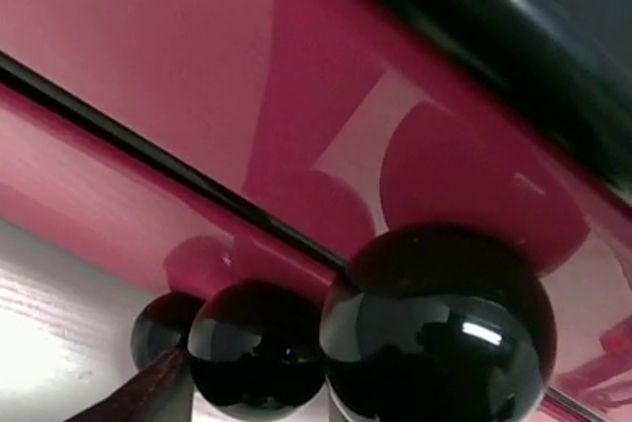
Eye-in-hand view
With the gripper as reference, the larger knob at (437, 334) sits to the right.
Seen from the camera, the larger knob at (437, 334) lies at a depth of 84 millimeters.
